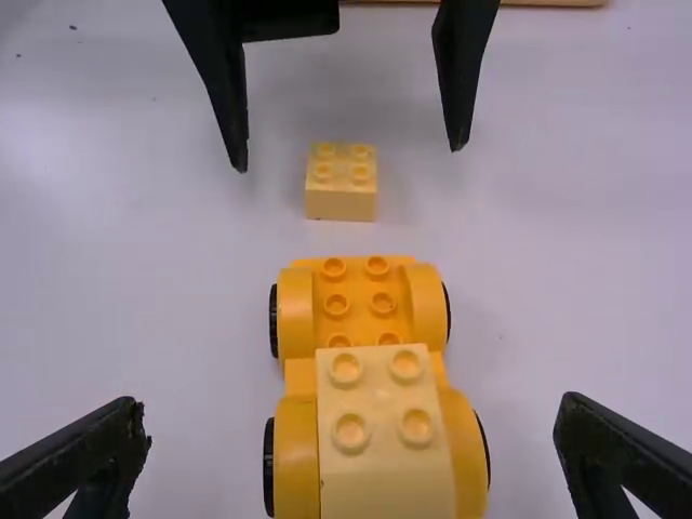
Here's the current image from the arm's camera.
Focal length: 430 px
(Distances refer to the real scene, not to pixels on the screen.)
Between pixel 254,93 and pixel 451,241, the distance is 16.3 cm.
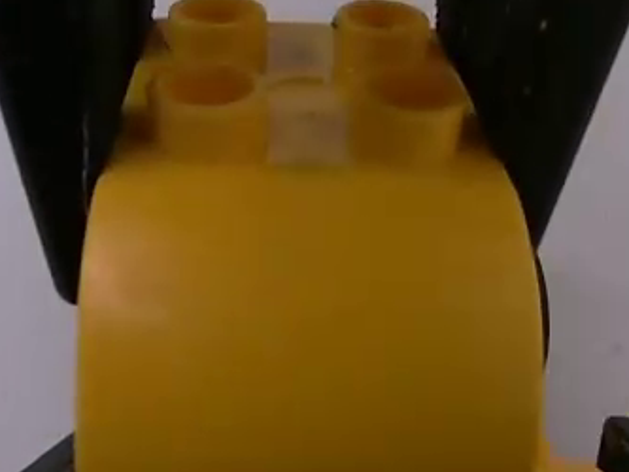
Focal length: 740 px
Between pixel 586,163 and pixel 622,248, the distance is 2.5 cm.
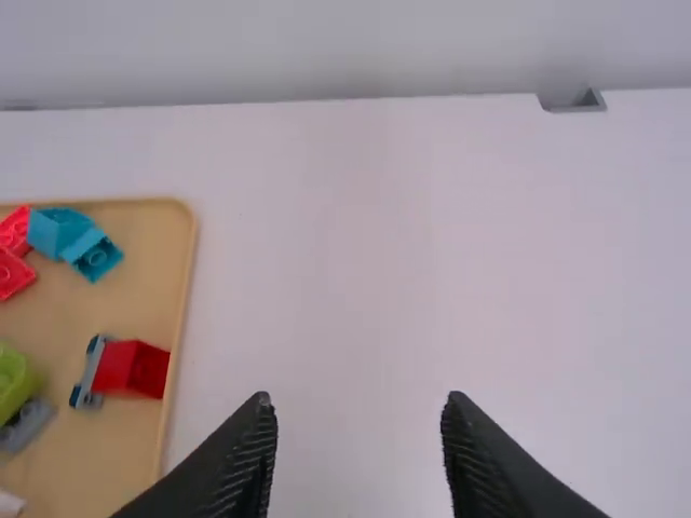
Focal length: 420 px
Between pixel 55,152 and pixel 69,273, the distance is 14.1 cm.
